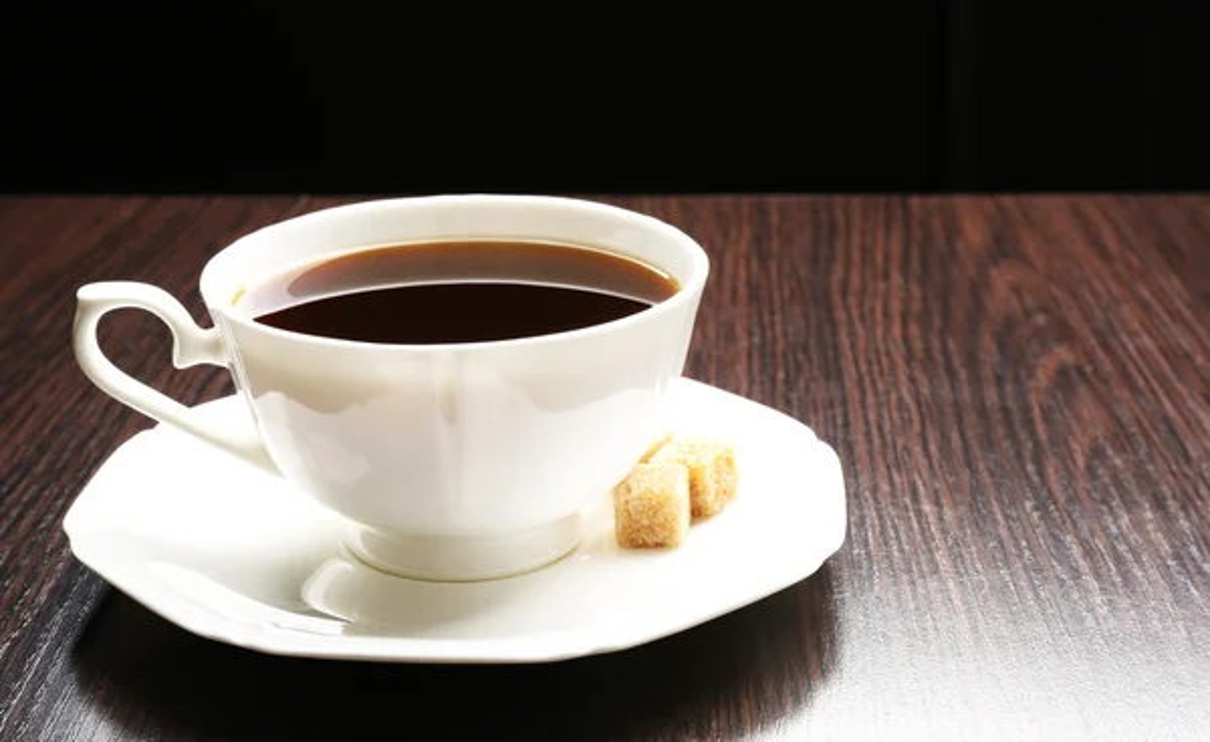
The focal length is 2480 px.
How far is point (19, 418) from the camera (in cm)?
57.6
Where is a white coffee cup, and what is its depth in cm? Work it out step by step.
Location: (432, 408)
Edges: (81, 365), (656, 402)
Size in the image = √((656 - 81)² + (402 - 365)²) = 576 px
Physical size ≈ 10.5 cm
Depth = focal length · physical size / size in the image = 2480 · 10.5 / 576 = 45.2 cm
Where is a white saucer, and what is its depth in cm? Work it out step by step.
Location: (355, 609)
Edges: (83, 561), (839, 543)
Size in the image = √((839 - 83)² + (561 - 543)²) = 756 px
Physical size ≈ 14.2 cm
Depth = focal length · physical size / size in the image = 2480 · 14.2 / 756 = 46.6 cm
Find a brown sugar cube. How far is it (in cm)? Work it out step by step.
Location: (652, 507)
Edges: (636, 547), (670, 462)
Size in the image = √((670 - 636)² + (547 - 462)²) = 92 px
Physical size ≈ 1.7 cm
Depth = focal length · physical size / size in the image = 2480 · 1.7 / 92 = 45.8 cm
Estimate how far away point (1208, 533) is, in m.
0.504
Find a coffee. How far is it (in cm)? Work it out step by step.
Location: (456, 293)
Edges: (234, 301), (674, 281)
Size in the image = √((674 - 234)² + (301 - 281)²) = 440 px
Physical size ≈ 8.8 cm
Depth = focal length · physical size / size in the image = 2480 · 8.8 / 440 = 49.6 cm
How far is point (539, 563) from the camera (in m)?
0.469
